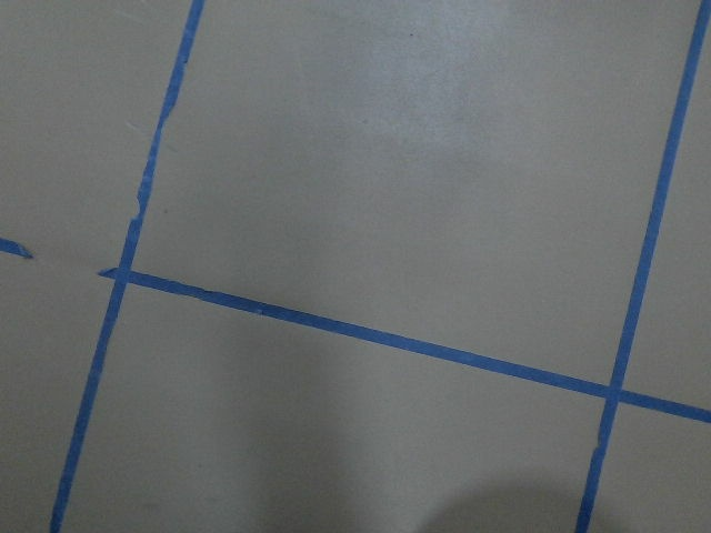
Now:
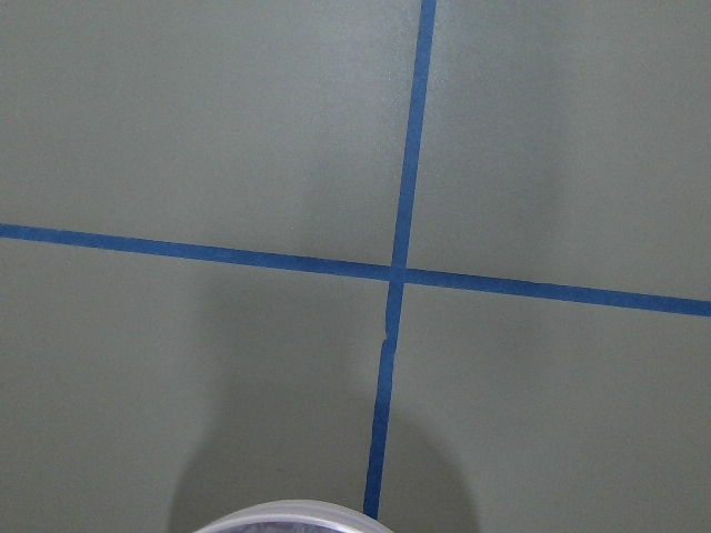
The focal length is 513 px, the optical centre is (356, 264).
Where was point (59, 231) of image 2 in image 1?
[319, 317]
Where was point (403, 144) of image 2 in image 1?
[632, 284]
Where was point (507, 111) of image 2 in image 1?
out of view
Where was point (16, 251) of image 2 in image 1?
[276, 330]
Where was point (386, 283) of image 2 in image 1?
[603, 400]
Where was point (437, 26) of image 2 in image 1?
[671, 185]
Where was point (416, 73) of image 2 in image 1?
[649, 224]
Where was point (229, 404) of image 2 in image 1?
[458, 488]
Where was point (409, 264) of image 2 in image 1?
[624, 387]
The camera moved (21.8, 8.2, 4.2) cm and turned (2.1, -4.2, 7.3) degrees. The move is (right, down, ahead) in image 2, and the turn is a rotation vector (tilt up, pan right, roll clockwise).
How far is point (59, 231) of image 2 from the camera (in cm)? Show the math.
In image 1: (319, 317)
Lens distortion: small
With the camera's turn undone = (319, 317) rotated by (-2.1, 4.2, -7.3) degrees = (365, 338)
Disparity in x = 365 - 59 = 306 px
Pixels from centre = 365 - 356 = 9 px
Depth = (focal length * move right - pixels from centre * move ahead) / disparity = (513 * 21.8 - 9 * 4.2) / 306 = (11183.4 - 37.8) / 306 = 11145.6 / 306 = 36.4 cm
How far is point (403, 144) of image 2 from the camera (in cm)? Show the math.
In image 1: (632, 284)
Lens distortion: small
With the camera's turn undone = (632, 284) rotated by (-2.1, 4.2, -7.3) degrees = (684, 265)
Disparity in x = 684 - 403 = 281 px
Pixels from centre = 684 - 356 = 328 px
Depth = (focal length * move right - pixels from centre * move ahead) / disparity = (513 * 21.8 - 328 * 4.2) / 281 = (11183.4 - 1377.6) / 281 = 9805.8 / 281 = 34.9 cm
